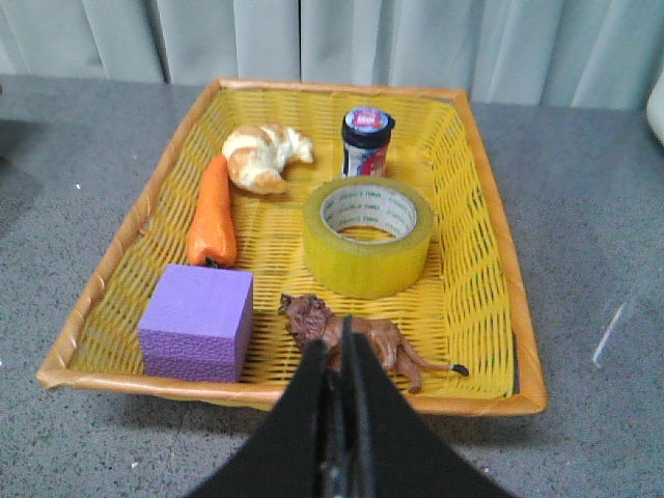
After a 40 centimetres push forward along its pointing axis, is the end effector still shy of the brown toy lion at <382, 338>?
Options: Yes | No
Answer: No
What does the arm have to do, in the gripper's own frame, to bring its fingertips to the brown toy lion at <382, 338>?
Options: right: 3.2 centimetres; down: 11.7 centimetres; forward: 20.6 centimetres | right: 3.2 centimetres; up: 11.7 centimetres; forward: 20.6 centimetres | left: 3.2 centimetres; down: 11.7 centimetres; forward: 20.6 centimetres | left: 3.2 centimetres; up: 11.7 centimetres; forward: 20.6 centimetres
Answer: right: 3.2 centimetres; down: 11.7 centimetres; forward: 20.6 centimetres
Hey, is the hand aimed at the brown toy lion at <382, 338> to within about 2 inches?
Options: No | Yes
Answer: No
